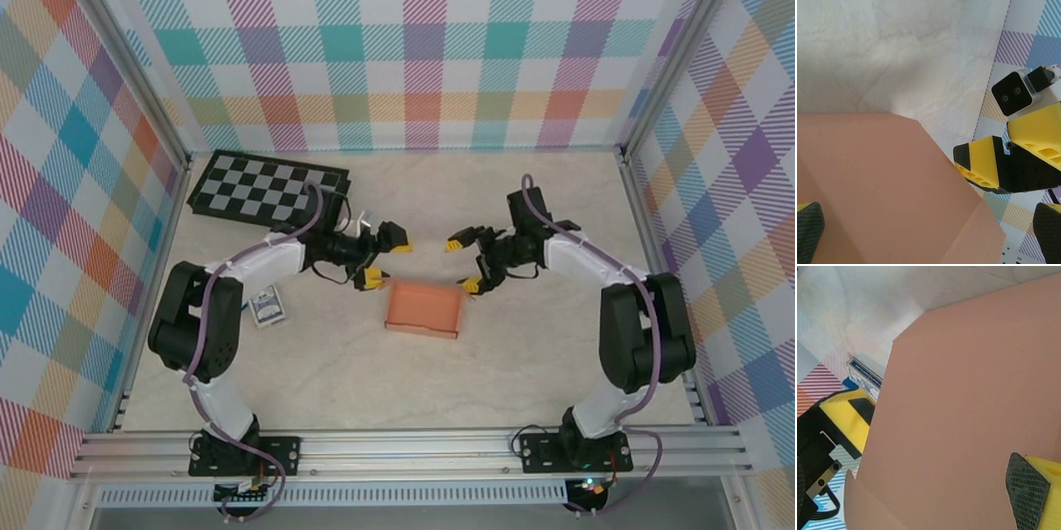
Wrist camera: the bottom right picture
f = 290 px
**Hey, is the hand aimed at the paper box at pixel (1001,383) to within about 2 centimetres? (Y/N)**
N

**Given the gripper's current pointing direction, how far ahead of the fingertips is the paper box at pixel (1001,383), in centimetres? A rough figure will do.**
4

